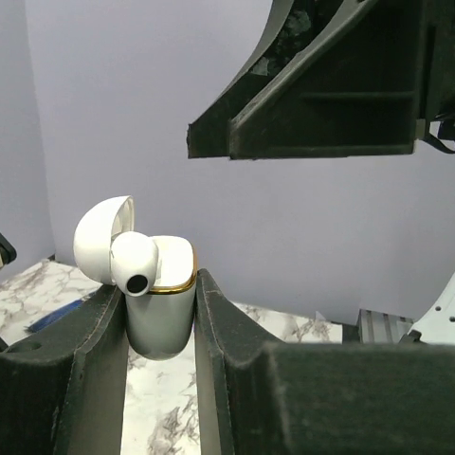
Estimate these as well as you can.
Does the white earbud @ (135, 251) measure wider than 3.1 cm across?
[A] No
[B] Yes

[A]

How far does the charging case @ (160, 315) sit from the white earbud @ (135, 251)?
[A] 4 cm
[B] 8 cm
[C] 1 cm
[D] 2 cm

[D]

